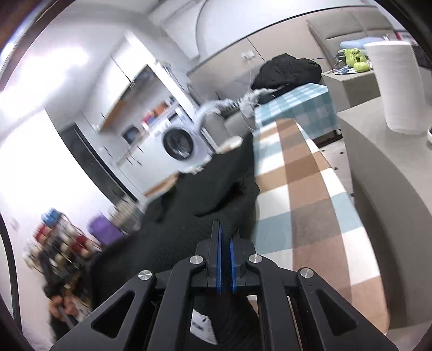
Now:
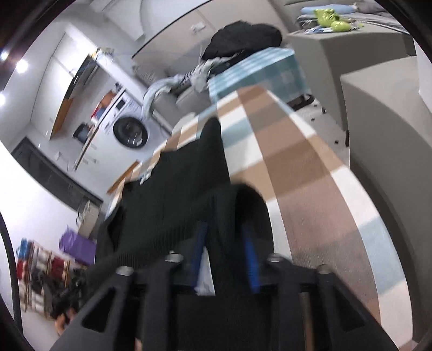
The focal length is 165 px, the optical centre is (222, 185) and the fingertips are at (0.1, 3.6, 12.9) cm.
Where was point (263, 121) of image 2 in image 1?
[289, 144]
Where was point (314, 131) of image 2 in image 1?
[320, 153]
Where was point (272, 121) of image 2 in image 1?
[295, 145]
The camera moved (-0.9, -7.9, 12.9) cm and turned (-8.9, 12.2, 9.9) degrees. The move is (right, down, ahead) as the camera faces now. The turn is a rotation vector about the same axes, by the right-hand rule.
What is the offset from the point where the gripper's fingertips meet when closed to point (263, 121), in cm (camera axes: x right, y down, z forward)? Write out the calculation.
Same point in image 1: (289, 144)
Lens distortion: too large to triangulate
Depth by eye ~ 26.4 cm
Right of the camera ~ 7.0 cm
Down from the camera ~ -11.1 cm
From the fingertips = (right, down, depth) - fingertips = (7.0, -11.1, 26.4) - (0.1, 3.6, 12.9) = (6.9, -14.7, 13.5) cm
Is that point where the fingertips would close? no
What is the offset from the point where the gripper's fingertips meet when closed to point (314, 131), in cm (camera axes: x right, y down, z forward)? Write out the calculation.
Same point in image 1: (320, 153)
Lens distortion: too large to triangulate
Depth by eye ~ 19.0 cm
Right of the camera ~ 12.5 cm
Down from the camera ~ -7.4 cm
From the fingertips = (right, down, depth) - fingertips = (12.5, -7.4, 19.0) - (0.1, 3.6, 12.9) = (12.4, -11.0, 6.1) cm
Is that point where the fingertips would close? no
